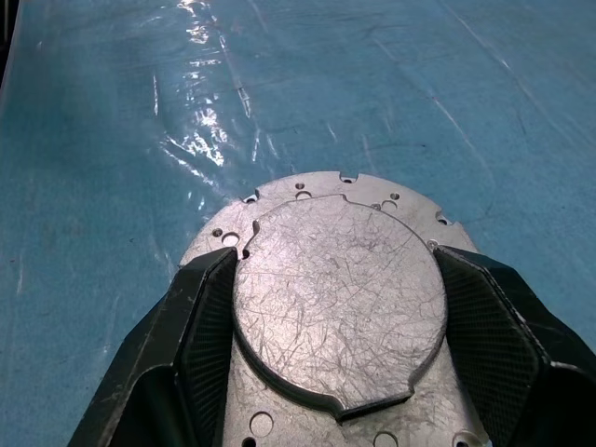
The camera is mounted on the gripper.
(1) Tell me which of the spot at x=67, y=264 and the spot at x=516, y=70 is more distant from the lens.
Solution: The spot at x=516, y=70 is the more distant one.
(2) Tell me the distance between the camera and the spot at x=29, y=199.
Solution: Estimated at 15.8cm.
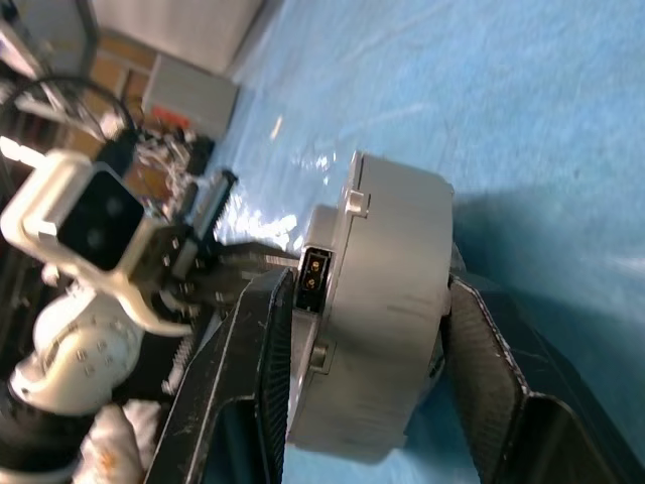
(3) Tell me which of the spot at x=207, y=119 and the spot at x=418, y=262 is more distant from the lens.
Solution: The spot at x=207, y=119 is the more distant one.
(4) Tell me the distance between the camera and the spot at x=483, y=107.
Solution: Estimated at 14.1cm.
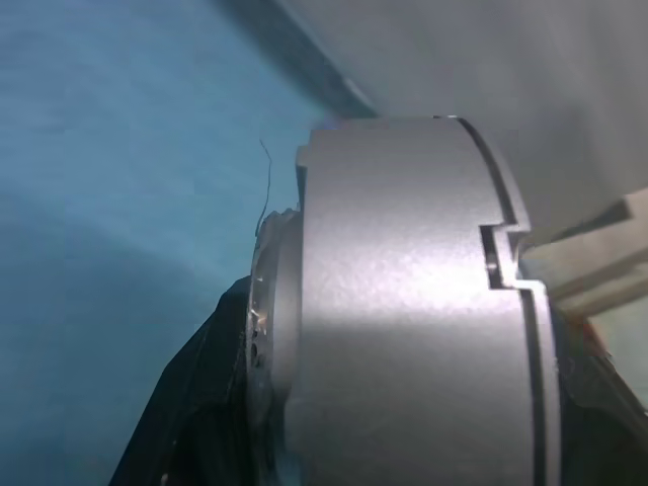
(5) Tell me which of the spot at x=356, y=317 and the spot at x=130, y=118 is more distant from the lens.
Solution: The spot at x=130, y=118 is the more distant one.
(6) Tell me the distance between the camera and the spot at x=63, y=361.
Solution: Estimated at 12.5cm.
